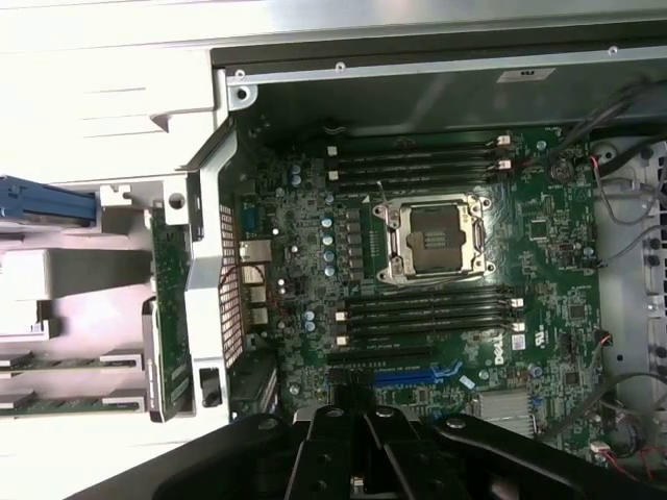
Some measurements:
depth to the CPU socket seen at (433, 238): 35 cm
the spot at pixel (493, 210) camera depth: 35 cm
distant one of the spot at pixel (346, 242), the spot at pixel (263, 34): the spot at pixel (346, 242)
